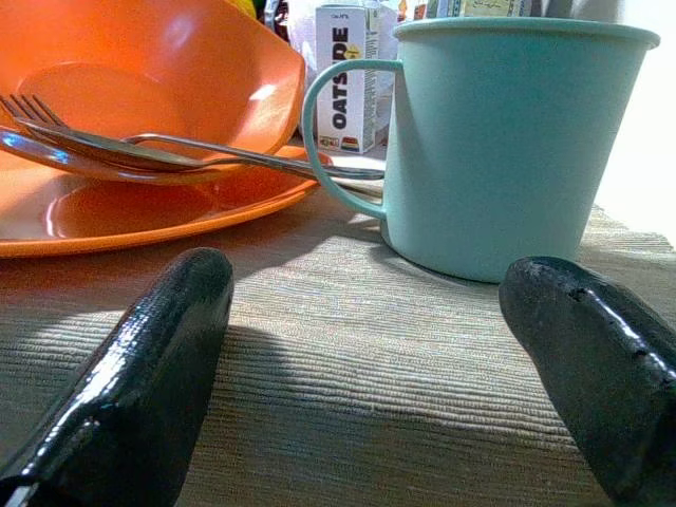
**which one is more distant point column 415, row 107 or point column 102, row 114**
point column 102, row 114

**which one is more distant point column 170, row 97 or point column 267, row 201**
point column 170, row 97

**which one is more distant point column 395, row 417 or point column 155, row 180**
point column 155, row 180

